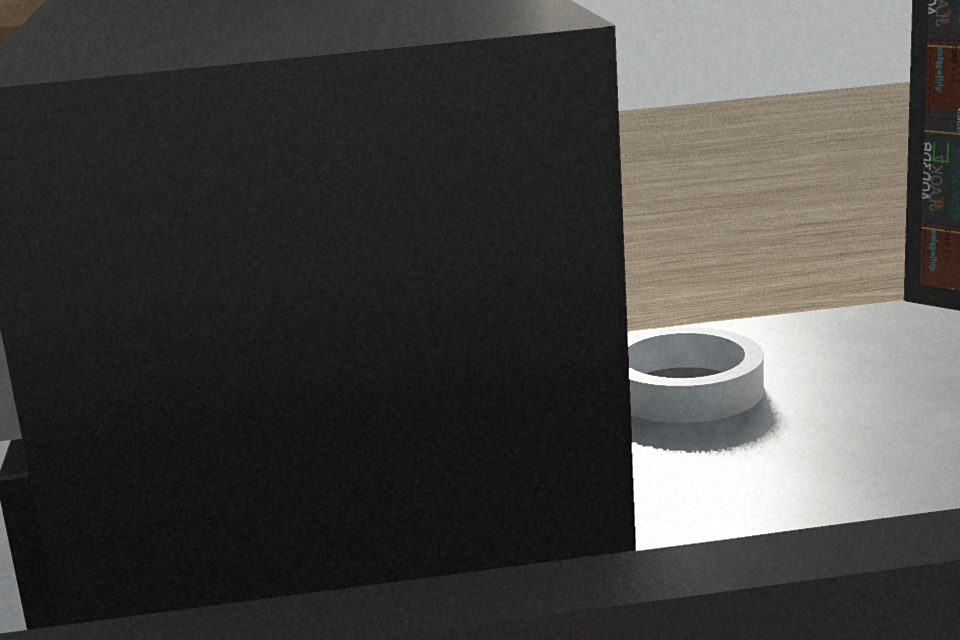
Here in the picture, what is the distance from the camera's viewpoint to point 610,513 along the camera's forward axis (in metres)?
0.424

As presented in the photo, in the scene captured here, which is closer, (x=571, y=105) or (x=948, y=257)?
(x=571, y=105)

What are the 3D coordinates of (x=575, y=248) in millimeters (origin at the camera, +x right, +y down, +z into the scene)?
(26, -19, 395)

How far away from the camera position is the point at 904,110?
511.3cm

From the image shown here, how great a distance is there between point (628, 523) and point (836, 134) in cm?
462.3

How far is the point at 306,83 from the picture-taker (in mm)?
369

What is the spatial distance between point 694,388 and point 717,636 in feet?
1.909

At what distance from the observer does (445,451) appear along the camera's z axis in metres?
0.409

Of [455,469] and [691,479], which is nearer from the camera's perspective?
[455,469]

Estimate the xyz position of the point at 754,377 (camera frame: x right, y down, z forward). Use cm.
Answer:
(16.5, 3.5, 87.9)

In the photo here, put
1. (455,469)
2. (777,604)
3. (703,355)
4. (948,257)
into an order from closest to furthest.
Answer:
(777,604), (455,469), (948,257), (703,355)

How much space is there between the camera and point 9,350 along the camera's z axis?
0.380 m

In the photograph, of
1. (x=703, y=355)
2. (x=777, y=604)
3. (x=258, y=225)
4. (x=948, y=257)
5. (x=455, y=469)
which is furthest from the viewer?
(x=703, y=355)

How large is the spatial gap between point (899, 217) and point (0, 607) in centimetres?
352.0

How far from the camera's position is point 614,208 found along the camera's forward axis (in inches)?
15.65

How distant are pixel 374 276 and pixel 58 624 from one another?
5.52 inches

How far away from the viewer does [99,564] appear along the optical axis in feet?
1.325

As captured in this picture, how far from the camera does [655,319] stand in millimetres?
3342

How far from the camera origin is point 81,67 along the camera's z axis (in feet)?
1.248

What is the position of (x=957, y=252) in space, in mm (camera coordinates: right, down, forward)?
(248, -35, 758)

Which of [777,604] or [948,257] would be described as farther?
[948,257]

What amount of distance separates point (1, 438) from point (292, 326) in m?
0.088

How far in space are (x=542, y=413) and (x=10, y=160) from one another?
0.157 metres
